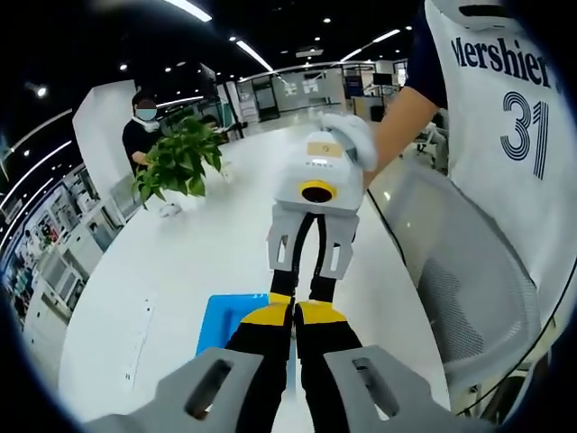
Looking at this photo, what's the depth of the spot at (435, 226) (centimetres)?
30.0 cm
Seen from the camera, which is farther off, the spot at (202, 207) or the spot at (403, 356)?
The spot at (202, 207)
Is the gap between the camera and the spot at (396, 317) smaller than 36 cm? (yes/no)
Yes
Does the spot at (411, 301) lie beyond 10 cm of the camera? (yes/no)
Yes
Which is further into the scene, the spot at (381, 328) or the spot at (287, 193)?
The spot at (381, 328)
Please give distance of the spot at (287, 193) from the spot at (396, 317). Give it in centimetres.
26.7 cm
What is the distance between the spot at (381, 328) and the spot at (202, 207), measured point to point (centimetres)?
69.8 cm
